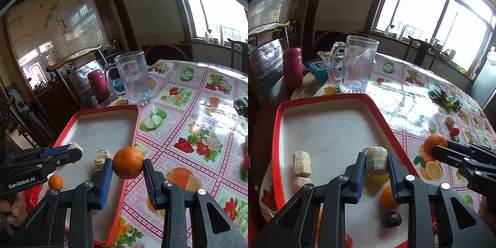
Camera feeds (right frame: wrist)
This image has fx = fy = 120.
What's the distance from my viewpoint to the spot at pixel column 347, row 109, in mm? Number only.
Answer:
261
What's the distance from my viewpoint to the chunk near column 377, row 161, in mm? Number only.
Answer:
112
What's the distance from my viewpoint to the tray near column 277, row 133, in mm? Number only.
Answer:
155
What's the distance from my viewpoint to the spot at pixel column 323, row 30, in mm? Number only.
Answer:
1181
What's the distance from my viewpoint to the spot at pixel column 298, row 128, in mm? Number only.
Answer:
197
